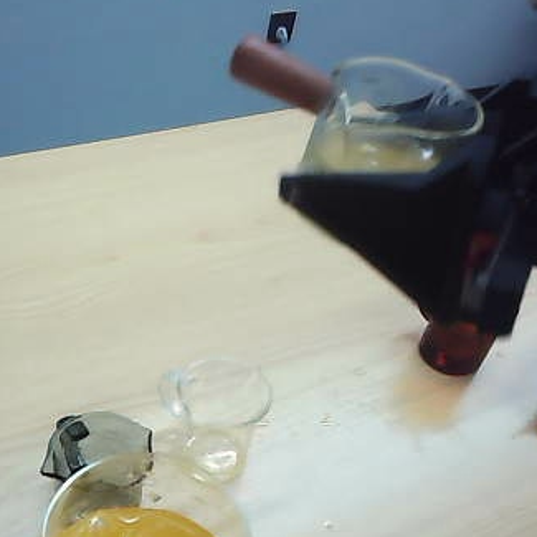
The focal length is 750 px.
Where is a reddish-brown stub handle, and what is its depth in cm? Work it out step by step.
Location: (260, 63)
Edges: (235, 51), (330, 99)
Size in the image = √((330 - 235)² + (99 - 51)²) = 106 px
Real size ≈ 4.7 cm
Distance from the camera = focal length · real size / size in the image = 750 · 4.7 / 106 = 33.3 cm
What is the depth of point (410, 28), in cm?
259.4
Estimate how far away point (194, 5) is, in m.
2.08
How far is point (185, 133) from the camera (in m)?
0.84
